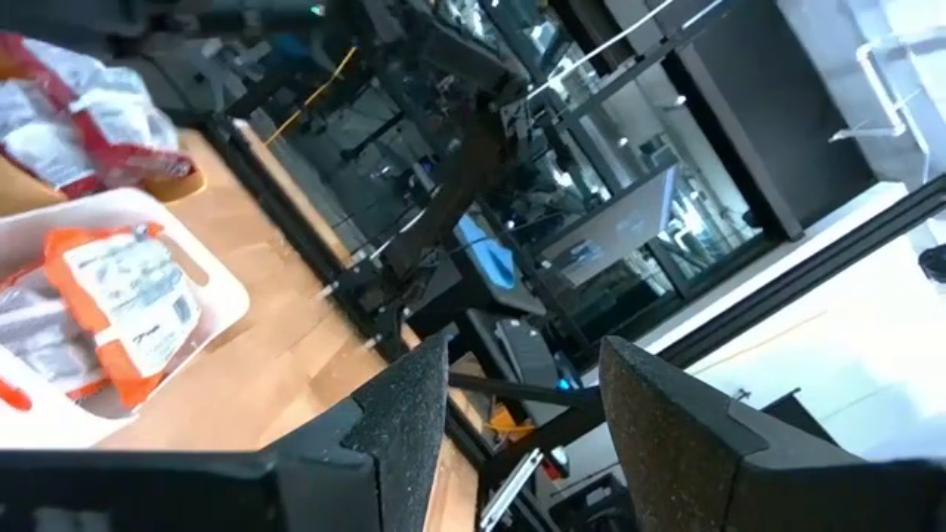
How wide does the hand have to open to take the packet at (120,281)?
1) 0.083 meters 2) 0.150 meters
Answer: 1) 0.083 meters
How far does the camera sit from the packet at (120,281)?
1) 0.310 meters 2) 0.079 meters 3) 0.157 meters
Answer: 1) 0.310 meters
